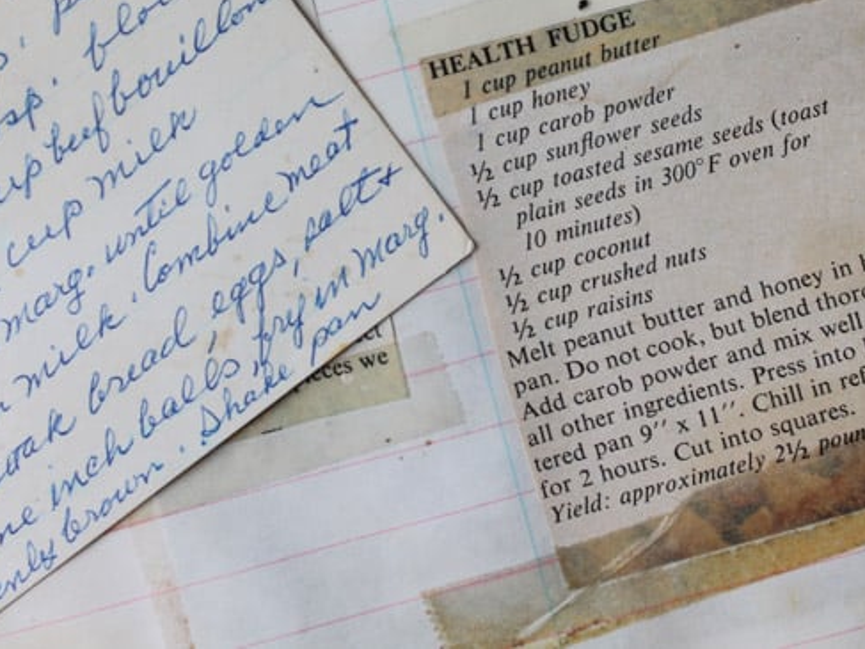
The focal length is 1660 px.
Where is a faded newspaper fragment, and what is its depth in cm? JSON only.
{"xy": [714, 264], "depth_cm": 25.0}
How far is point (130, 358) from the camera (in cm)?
24.8
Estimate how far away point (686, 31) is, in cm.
25.0
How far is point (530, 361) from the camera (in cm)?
25.0
